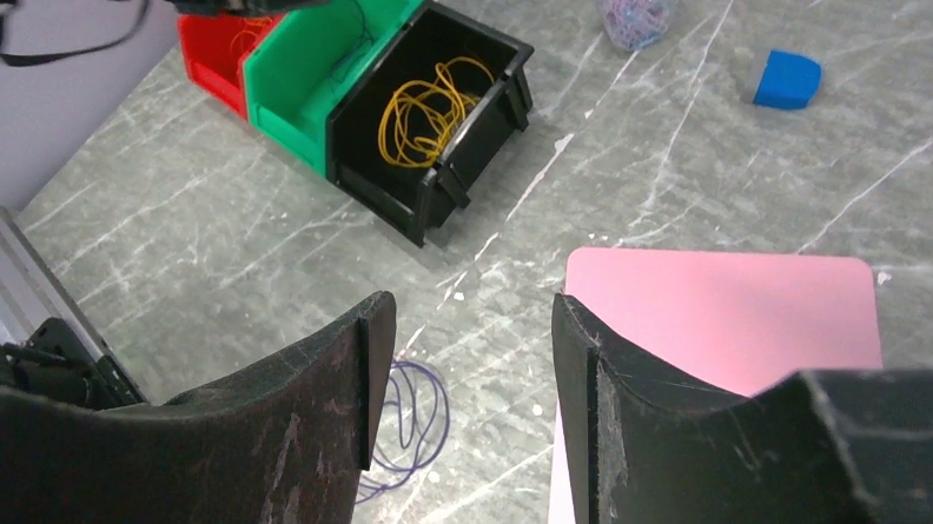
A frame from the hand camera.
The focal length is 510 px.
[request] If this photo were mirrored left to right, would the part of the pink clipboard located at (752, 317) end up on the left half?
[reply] yes
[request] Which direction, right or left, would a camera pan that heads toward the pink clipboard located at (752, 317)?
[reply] right
